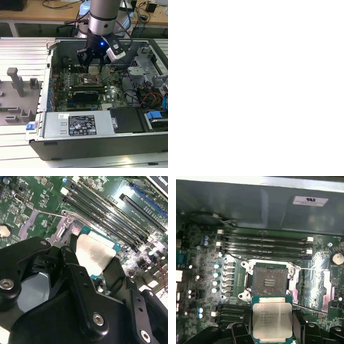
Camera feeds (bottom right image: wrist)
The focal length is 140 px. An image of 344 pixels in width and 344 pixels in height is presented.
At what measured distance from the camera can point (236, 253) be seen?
0.797 feet

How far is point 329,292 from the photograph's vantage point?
233mm

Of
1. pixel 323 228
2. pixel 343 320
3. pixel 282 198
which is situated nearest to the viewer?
pixel 282 198

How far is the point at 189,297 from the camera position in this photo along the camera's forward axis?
0.233 metres

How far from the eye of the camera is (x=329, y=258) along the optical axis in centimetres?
23.6

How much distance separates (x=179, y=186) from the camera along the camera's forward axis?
11.5 centimetres

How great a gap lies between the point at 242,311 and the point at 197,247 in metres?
0.136

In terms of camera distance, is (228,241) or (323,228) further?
(228,241)

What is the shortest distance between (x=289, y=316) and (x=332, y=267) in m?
0.142

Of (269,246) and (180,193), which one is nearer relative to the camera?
(180,193)

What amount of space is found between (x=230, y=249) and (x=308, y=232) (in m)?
0.139

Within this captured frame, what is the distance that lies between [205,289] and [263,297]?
0.455 feet

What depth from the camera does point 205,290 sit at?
0.802 ft

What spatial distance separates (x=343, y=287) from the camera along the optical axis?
0.234 meters

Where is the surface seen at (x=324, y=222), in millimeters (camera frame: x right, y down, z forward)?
(87, -50, 184)

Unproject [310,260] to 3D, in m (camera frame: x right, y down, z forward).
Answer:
(0.087, 0.000, 0.238)

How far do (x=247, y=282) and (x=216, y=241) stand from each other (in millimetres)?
91

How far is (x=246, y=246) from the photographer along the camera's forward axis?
0.796 ft

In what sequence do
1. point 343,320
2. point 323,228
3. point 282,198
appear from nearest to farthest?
point 282,198 → point 323,228 → point 343,320

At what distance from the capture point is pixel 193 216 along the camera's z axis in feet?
0.667

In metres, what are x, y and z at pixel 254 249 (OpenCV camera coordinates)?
(-0.009, -0.017, 0.242)

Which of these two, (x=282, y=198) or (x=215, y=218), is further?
(x=215, y=218)

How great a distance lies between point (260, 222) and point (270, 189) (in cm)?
9.6
